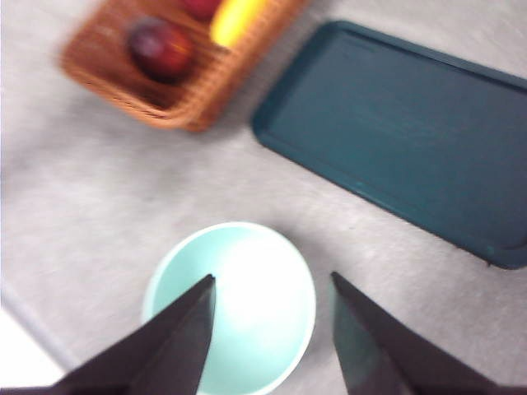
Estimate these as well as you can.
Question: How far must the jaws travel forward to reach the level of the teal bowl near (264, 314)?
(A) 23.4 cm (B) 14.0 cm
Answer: B

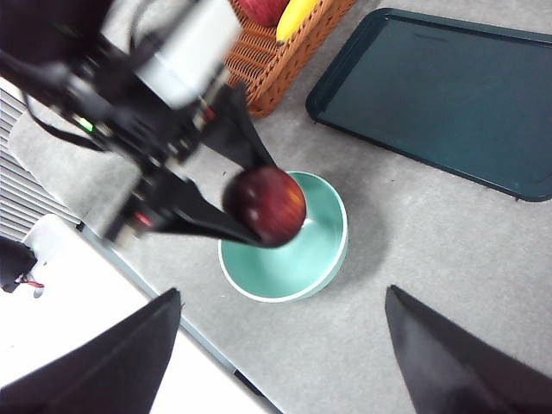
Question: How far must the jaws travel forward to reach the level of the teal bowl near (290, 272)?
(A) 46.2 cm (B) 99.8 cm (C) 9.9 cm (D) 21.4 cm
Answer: D

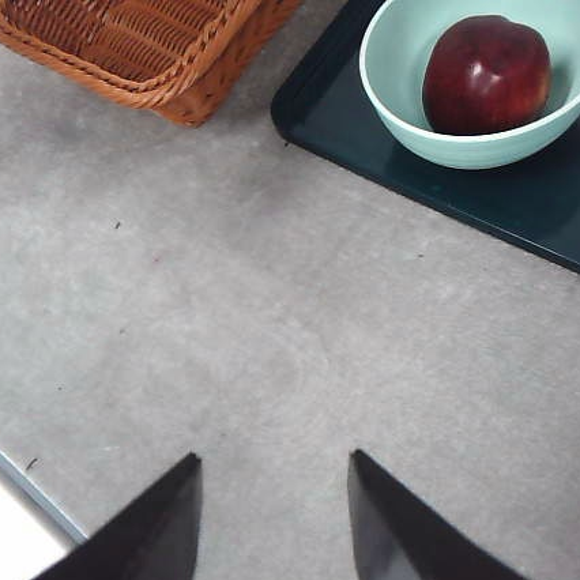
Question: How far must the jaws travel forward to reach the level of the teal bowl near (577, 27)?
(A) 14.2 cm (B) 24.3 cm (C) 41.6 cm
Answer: B

